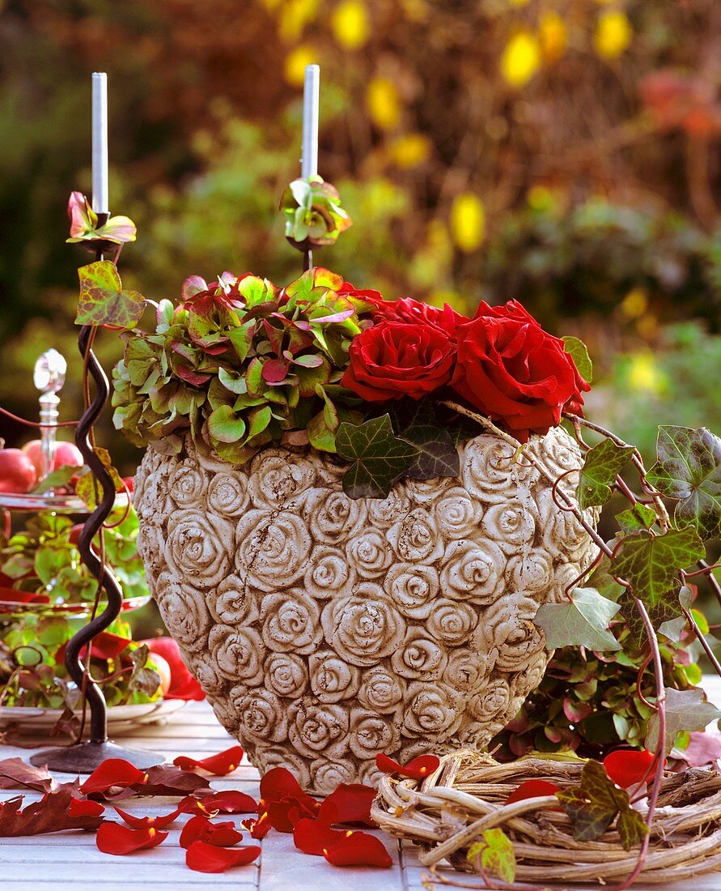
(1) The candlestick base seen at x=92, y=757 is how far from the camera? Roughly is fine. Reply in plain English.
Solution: In this image, the depth of the candlestick base seen at x=92, y=757 is roughly 119 cm.
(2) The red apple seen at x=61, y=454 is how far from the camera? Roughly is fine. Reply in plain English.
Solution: In this image, the depth of the red apple seen at x=61, y=454 is roughly 132 cm.
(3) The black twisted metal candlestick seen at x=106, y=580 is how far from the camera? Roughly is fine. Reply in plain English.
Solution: In this image, the depth of the black twisted metal candlestick seen at x=106, y=580 is roughly 121 cm.
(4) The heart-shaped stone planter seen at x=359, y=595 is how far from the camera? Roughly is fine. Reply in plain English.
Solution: In this image, the depth of the heart-shaped stone planter seen at x=359, y=595 is roughly 106 cm.
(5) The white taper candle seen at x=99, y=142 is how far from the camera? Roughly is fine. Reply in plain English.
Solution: In this image, the depth of the white taper candle seen at x=99, y=142 is roughly 118 cm.
